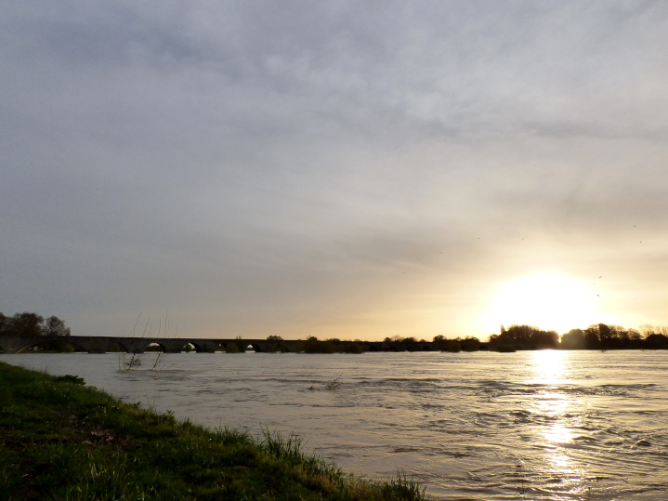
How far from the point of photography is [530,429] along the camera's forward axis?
68.3ft

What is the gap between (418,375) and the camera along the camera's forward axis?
191ft

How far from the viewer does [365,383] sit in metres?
45.3

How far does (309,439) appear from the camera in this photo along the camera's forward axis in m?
17.7

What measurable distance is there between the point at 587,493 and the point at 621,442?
757 centimetres

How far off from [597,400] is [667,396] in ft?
17.7

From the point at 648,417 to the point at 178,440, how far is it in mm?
22214

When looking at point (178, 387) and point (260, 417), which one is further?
point (178, 387)

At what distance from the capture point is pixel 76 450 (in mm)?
9665

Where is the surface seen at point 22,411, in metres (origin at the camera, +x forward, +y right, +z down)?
(14.15, -9.08, 4.71)

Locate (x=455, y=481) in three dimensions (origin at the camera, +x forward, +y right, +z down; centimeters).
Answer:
(1266, 309, 589)

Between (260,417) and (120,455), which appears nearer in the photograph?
(120,455)

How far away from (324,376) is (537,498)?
44.3 meters

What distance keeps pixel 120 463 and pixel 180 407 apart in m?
17.2

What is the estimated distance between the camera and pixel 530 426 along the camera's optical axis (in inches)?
859

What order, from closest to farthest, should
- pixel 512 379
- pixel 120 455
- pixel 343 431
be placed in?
pixel 120 455, pixel 343 431, pixel 512 379

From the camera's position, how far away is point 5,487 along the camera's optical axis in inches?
275

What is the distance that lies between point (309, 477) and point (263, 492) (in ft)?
4.51

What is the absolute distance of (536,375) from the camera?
189ft

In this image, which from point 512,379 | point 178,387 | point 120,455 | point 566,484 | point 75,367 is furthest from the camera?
point 75,367

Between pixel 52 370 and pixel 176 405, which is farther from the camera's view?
pixel 52 370

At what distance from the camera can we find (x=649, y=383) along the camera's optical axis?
43.4 m

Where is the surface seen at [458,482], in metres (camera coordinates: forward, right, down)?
(12.50, 3.12, 5.86)
